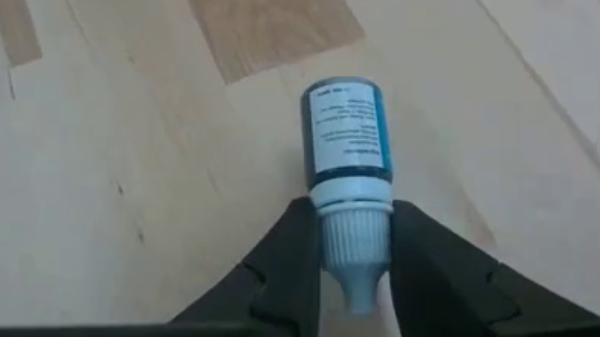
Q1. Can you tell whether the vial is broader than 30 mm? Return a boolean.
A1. false

